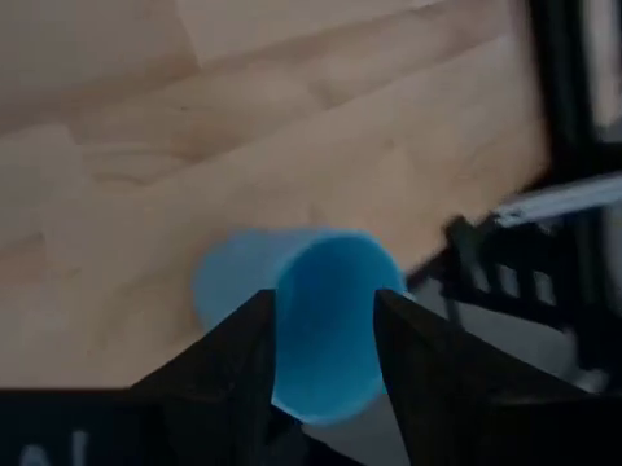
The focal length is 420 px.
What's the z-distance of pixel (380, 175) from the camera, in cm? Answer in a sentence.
The depth is 33.3 cm.

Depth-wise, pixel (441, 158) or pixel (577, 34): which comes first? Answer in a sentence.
Pixel (441, 158) is nearer the lens.

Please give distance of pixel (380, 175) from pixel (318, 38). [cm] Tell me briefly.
approx 11.1 cm

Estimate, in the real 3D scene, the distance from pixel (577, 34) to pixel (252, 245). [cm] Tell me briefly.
Best guess: 45.4 cm.

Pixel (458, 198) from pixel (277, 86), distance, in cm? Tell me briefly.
21.0 cm

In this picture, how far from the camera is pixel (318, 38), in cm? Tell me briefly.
Approximately 28.6 cm.

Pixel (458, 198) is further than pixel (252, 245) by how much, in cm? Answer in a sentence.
The gap is 16.5 cm.

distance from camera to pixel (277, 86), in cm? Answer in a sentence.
It's 27.1 cm away.

